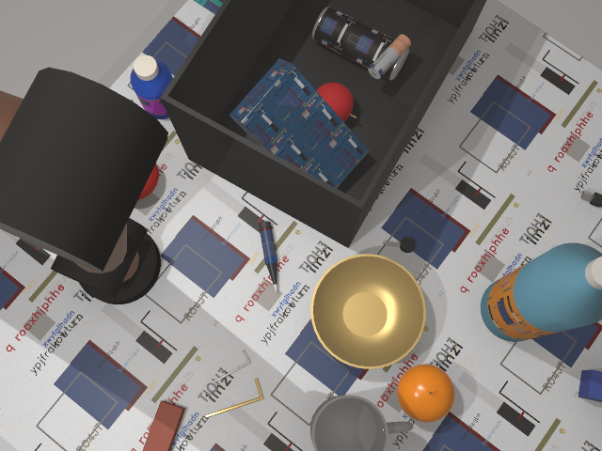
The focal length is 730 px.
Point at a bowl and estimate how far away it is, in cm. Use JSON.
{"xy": [368, 311], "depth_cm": 98.3}
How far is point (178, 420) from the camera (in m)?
0.935
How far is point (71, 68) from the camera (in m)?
1.883
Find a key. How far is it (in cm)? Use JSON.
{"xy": [403, 244], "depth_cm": 100.5}
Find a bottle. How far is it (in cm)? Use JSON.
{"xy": [150, 84], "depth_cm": 95.5}
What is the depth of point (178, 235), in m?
1.010
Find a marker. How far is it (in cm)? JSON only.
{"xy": [269, 250], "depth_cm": 98.9}
